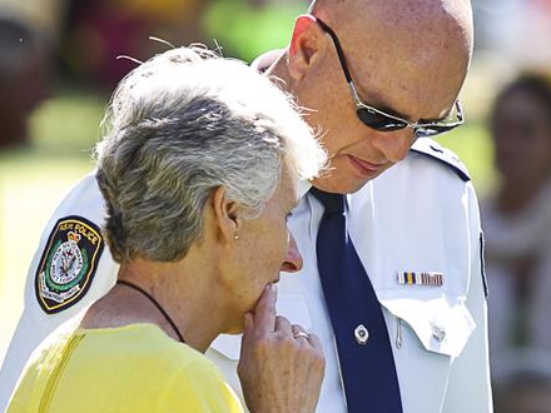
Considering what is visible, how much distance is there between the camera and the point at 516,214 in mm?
13390

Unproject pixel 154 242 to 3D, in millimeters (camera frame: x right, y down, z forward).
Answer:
(-184, 54, 5326)

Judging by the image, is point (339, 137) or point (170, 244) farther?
point (339, 137)

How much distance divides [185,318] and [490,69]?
113 ft

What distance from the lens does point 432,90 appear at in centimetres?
631

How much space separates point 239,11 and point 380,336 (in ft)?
99.9

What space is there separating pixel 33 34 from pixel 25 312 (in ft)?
20.3

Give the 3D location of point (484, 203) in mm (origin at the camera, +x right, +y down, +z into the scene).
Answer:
(812, -12, 13678)

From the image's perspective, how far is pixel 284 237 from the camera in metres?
5.50

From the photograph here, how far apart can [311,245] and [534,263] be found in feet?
22.1

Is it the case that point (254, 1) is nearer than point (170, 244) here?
No

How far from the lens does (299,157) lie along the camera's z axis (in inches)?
216

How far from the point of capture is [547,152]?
13.4 meters

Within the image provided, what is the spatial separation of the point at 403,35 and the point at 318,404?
0.68m

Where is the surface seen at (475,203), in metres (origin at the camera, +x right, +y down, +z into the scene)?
(0.40, -0.01, 6.94)

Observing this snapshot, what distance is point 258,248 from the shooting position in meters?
5.44

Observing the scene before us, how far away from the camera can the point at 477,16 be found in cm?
4046

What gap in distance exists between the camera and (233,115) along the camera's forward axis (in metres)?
5.31

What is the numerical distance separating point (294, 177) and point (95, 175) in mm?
370

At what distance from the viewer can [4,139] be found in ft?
37.3

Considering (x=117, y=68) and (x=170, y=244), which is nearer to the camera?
(x=170, y=244)

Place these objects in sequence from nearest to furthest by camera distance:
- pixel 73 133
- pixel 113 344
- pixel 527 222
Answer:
pixel 113 344, pixel 527 222, pixel 73 133

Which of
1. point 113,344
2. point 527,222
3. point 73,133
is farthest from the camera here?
point 73,133
